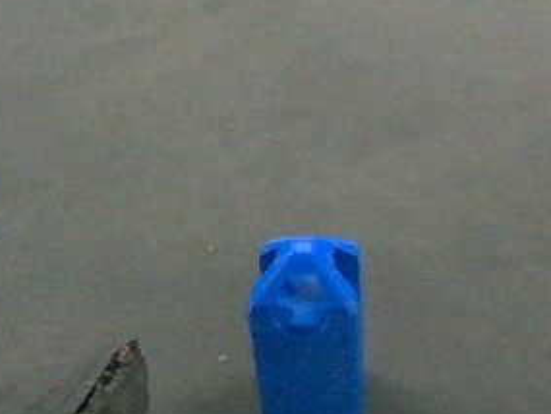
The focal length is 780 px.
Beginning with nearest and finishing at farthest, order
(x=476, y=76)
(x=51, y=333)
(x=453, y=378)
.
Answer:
(x=453, y=378) < (x=51, y=333) < (x=476, y=76)

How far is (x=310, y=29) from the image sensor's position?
855 mm

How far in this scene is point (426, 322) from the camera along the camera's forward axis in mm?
420

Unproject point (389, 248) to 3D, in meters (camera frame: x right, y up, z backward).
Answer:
(0.072, -0.026, -0.486)

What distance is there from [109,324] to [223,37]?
1.551 ft

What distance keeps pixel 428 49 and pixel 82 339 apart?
0.499 meters

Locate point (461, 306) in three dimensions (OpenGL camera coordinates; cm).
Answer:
(10.5, -5.6, -43.0)

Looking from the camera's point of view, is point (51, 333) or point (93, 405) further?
point (51, 333)

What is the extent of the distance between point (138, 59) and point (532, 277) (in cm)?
48.9

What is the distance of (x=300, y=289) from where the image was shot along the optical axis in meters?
0.321

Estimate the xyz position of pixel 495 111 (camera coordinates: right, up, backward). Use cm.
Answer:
(19.2, 8.4, -65.6)

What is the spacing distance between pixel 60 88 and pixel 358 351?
0.504 meters

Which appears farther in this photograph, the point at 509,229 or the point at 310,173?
the point at 310,173

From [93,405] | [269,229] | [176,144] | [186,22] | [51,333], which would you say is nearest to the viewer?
[93,405]

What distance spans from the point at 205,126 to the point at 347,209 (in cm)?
17.7

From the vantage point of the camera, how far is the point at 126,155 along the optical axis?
619 mm

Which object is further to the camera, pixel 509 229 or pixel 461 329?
pixel 509 229

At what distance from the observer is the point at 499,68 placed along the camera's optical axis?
740 mm

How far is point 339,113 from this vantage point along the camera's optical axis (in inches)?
26.21

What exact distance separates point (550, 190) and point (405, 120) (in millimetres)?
155

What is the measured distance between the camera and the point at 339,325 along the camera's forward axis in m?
0.317

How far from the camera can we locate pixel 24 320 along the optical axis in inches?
17.90

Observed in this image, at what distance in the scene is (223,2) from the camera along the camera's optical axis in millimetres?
947
